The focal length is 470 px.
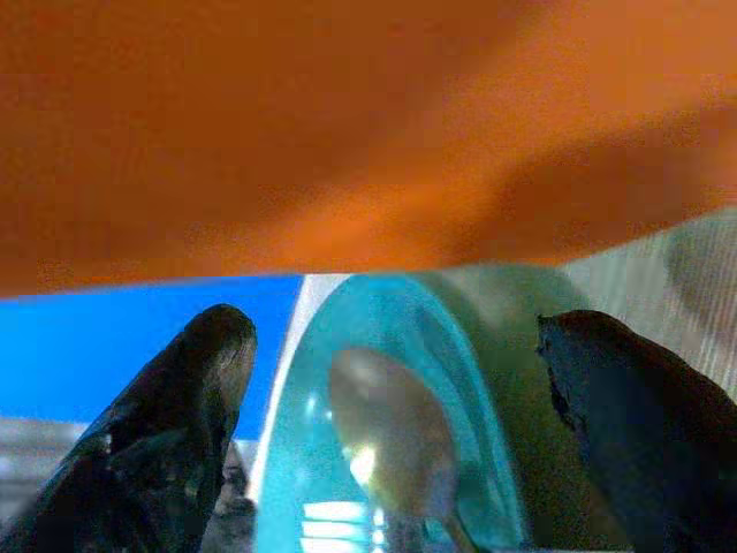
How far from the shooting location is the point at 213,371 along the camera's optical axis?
0.081m

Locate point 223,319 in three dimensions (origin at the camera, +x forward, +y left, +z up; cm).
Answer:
(9.3, 2.9, -0.9)

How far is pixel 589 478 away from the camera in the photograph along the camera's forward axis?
0.082m

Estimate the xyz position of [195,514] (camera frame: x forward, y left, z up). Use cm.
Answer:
(6.9, 2.6, -3.6)

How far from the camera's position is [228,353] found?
88 millimetres

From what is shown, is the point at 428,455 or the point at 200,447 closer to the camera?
the point at 200,447

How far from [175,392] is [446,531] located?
4.36 inches

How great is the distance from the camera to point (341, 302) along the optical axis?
0.224 meters

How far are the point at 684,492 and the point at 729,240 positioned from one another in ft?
0.227

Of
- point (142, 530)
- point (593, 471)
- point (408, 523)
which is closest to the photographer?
point (142, 530)

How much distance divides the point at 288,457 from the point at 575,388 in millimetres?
213

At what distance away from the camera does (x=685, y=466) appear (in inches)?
2.45

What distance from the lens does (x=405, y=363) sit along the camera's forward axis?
192 mm

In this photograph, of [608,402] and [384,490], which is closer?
[608,402]

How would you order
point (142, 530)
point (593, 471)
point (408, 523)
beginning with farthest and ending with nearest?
point (408, 523)
point (593, 471)
point (142, 530)

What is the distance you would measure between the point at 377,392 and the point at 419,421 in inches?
0.76

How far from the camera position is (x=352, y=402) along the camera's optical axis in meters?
0.173

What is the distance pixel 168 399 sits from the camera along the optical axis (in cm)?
7.0

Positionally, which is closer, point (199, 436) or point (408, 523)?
point (199, 436)

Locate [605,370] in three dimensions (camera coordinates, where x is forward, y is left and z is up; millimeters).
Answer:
(79, -40, -17)

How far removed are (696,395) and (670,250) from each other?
60mm

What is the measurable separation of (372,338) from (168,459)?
0.147 meters

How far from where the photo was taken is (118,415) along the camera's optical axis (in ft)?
0.213
